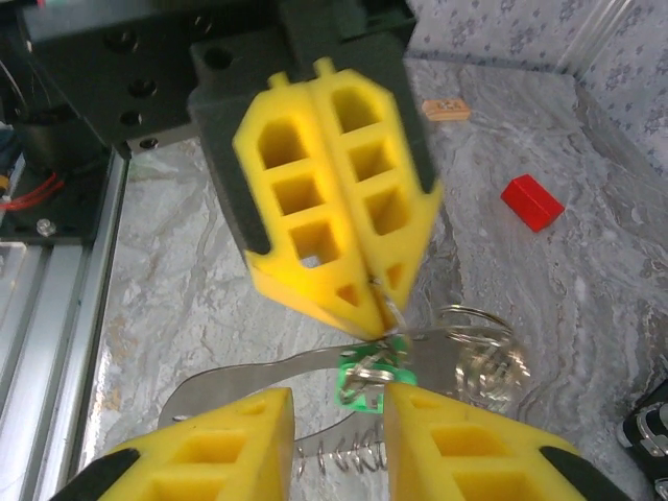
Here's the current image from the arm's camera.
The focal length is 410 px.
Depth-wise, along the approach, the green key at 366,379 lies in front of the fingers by 1.2 cm.
